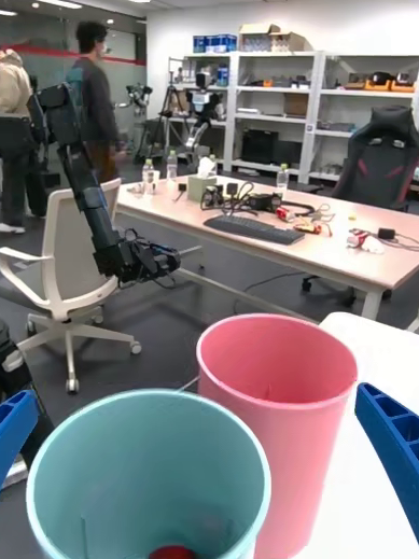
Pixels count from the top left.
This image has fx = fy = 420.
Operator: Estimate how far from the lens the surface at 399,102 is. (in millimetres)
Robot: 6092
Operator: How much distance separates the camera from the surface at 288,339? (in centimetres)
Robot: 50.4
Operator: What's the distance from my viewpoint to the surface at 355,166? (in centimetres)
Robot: 302.4
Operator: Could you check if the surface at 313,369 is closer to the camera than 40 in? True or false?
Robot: True
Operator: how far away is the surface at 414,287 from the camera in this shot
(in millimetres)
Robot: 3326
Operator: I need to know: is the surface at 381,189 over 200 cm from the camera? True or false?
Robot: True
